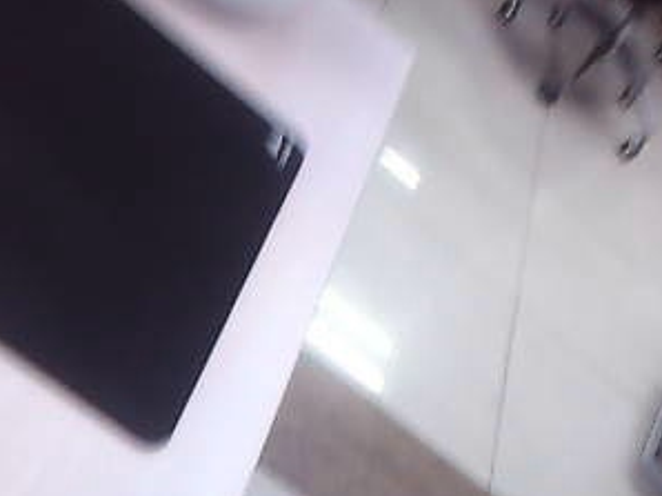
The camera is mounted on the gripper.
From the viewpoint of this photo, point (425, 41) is 2.84 m away.
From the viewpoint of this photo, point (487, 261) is 2.39 m away.
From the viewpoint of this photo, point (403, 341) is 2.00 m away.
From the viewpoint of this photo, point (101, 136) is 0.61 m away.
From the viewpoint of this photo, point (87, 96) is 0.62 m away.
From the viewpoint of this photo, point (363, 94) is 0.85 m away.
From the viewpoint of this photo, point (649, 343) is 2.65 m away.
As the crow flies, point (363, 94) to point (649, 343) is 2.00 m.
